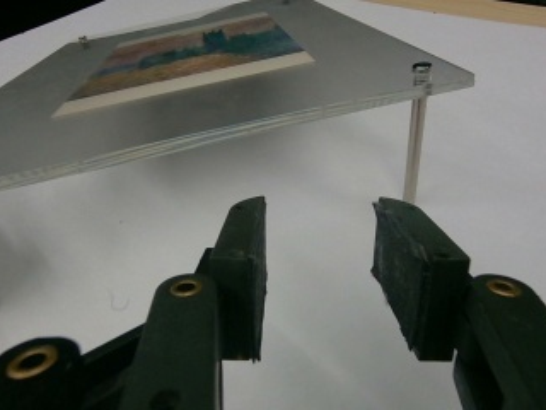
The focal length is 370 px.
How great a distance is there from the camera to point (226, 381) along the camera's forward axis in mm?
144

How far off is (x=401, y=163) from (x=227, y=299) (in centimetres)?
16.5

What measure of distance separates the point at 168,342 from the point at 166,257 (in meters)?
0.140

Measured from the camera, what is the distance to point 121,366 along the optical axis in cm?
6.7

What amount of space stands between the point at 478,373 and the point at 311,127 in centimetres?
20.1

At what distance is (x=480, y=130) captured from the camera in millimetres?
218

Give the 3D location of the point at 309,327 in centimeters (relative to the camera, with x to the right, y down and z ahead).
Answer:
(1.5, 5.1, 15.4)

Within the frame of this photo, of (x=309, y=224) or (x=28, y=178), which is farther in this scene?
(x=309, y=224)

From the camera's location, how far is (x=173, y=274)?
18.4 centimetres

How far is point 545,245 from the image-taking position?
160 mm

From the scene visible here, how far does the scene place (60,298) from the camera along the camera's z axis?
18.4 cm

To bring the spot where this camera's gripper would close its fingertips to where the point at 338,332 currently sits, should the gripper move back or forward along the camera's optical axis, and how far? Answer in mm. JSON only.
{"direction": "forward", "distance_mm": 38}

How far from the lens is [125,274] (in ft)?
0.618

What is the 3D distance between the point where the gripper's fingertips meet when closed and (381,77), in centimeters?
6.6

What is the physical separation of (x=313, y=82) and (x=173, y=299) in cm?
10.8

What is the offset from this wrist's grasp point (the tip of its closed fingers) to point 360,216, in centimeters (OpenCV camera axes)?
(3.1, -0.1, 7.7)

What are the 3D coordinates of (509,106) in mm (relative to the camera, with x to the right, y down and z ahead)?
(151, -63, 228)

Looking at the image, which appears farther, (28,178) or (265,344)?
(265,344)

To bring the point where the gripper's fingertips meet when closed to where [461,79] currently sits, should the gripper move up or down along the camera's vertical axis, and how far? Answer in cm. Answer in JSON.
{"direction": "up", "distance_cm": 5.0}

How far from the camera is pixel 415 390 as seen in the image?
131mm

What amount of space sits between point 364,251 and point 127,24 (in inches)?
15.96

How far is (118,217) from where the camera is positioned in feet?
0.711

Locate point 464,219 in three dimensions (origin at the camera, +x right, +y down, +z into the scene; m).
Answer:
(0.094, 0.007, 0.177)

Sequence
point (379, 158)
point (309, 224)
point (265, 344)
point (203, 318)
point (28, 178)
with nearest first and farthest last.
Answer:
point (203, 318) < point (28, 178) < point (265, 344) < point (309, 224) < point (379, 158)

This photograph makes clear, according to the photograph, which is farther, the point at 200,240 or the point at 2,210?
the point at 2,210

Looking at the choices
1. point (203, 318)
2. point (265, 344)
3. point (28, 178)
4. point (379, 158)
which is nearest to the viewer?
point (203, 318)

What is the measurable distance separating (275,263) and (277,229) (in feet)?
0.068
